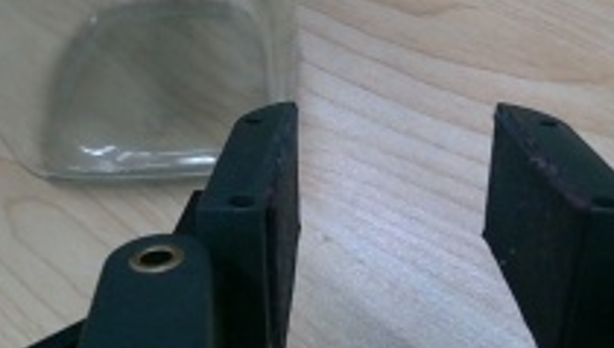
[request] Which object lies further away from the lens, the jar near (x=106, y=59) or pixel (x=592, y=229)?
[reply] The jar near (x=106, y=59)
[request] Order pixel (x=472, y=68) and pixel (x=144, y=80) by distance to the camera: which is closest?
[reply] Pixel (x=144, y=80)
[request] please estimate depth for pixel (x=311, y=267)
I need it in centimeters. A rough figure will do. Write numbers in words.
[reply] Fourteen centimetres
